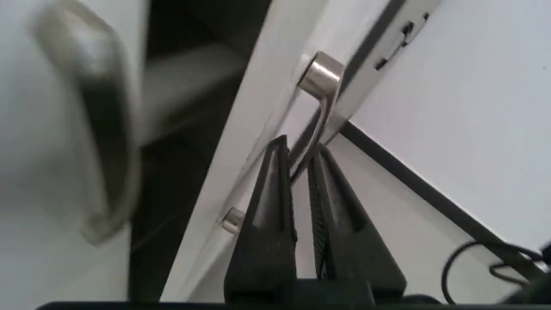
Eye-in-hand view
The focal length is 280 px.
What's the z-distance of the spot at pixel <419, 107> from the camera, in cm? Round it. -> 77cm from the camera.
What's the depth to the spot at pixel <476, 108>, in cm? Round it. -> The depth is 70cm.
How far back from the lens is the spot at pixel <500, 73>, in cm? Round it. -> Depth: 65cm.
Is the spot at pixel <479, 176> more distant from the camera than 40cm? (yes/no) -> Yes
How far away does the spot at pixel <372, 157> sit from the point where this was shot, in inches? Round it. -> Roughly 35in.
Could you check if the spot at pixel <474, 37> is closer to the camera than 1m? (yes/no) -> Yes
